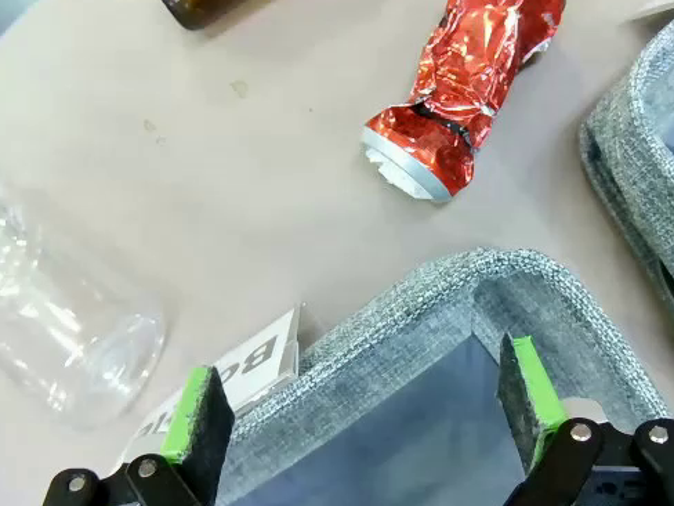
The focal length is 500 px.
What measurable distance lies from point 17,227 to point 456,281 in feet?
0.93

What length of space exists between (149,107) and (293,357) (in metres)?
0.18

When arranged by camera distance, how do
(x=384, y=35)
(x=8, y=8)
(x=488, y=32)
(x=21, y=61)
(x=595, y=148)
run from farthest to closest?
(x=8, y=8), (x=21, y=61), (x=384, y=35), (x=595, y=148), (x=488, y=32)

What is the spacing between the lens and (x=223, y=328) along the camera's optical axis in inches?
10.30

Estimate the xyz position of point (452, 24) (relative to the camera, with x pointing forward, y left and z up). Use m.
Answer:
(0.213, -0.054, 0.106)

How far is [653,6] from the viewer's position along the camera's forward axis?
0.731 feet

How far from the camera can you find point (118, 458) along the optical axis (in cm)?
26.7

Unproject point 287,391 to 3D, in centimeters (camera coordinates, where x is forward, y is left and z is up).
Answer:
(17.6, 1.8, -5.0)

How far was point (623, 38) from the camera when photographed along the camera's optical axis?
0.766ft

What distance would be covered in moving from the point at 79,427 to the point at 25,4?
175.7 centimetres

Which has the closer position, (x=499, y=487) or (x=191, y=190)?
(x=499, y=487)

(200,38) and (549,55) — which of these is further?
(200,38)

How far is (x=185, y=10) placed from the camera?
24.6 cm

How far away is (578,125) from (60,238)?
12.21 inches

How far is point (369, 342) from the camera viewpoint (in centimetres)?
17.7

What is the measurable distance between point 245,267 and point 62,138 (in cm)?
15.5

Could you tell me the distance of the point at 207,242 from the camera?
26.5cm

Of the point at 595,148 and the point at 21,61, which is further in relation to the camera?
the point at 21,61

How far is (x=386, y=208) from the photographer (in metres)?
0.25

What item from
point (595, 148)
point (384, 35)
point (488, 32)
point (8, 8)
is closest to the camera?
point (488, 32)

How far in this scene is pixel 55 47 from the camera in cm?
29.4

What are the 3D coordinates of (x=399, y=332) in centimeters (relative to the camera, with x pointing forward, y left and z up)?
(18.1, -2.3, -2.9)

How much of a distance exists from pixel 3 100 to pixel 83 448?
25.2 cm
